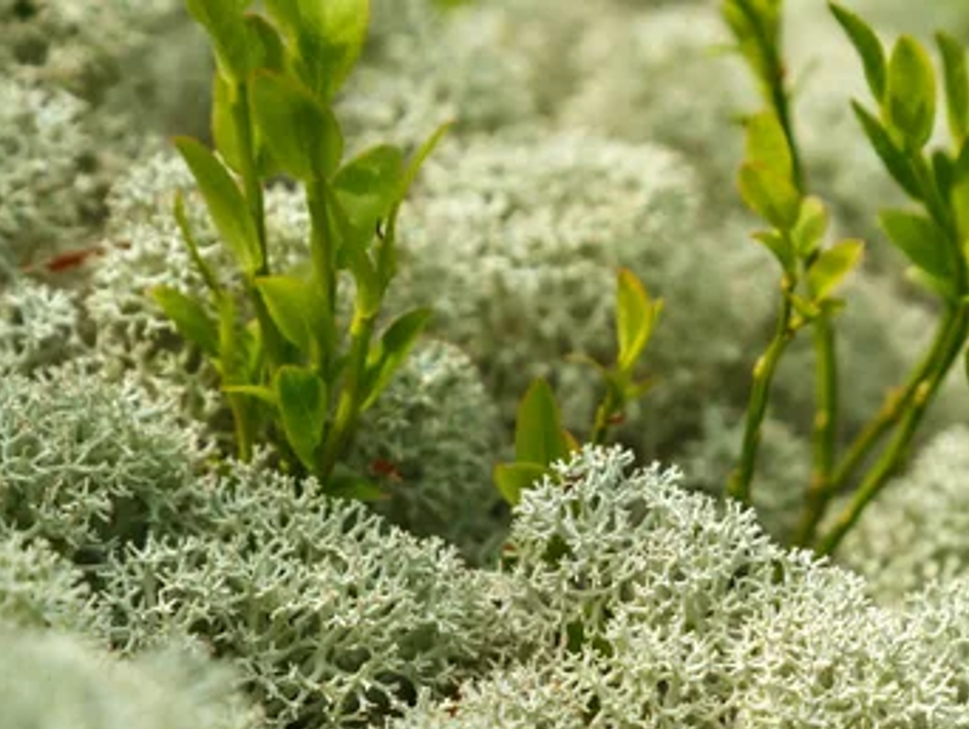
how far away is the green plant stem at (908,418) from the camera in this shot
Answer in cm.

37.7 centimeters, roughly.

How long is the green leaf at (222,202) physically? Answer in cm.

Looks like 2.1 centimeters.

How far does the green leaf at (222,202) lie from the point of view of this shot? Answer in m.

0.335 meters, roughly.

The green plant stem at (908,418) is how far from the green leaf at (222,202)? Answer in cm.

Just about 11.1 centimeters.

